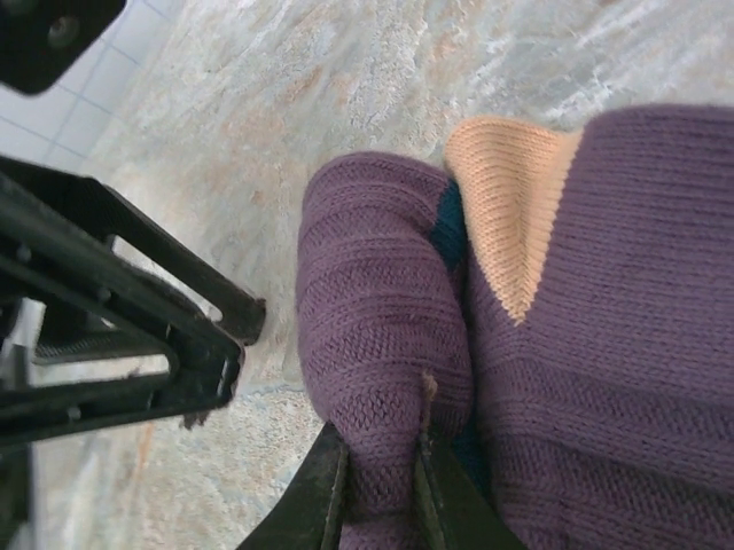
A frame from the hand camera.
What's the camera's distance to the surface at 338,141 (centimetres)? Reply in plain English.
18.1 centimetres.
What's the camera's distance to the surface at 250,519 (centimetres)? Reply in plain English.
14.3 centimetres.
What's the camera's distance to the surface at 389,534 (centimetres)? Reply in plain English.
7.8 centimetres.
What's the camera's distance to the surface at 275,126 (centimetres)? Reply in plain English.
22.3 centimetres.
What's the camera's distance to the surface at 391,30 (centimetres)? Reply in plain English.
18.3 centimetres.
What's the camera's distance to the surface at 552,352 (centimetres)? Reply in plain English.
8.7 centimetres.
How far is the surface at 389,534 away from the surface at 275,126 (centimetres)? Reply in plain English.
Around 19.5 centimetres, point to point.
